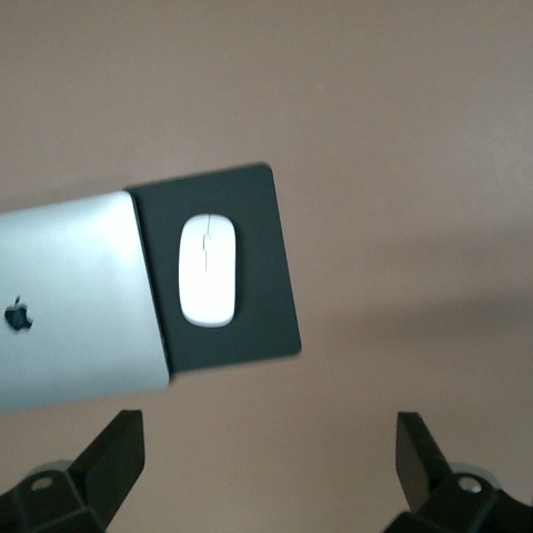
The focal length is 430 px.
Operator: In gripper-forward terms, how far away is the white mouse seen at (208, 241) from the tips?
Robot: ~28.0 cm
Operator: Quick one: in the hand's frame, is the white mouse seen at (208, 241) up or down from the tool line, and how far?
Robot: 6.8 cm up
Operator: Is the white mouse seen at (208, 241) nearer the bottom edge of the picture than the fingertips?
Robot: No
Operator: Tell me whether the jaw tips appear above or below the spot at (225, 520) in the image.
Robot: Above
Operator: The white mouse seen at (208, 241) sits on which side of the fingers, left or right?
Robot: Left
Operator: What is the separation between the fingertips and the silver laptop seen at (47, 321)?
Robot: ~39.1 cm
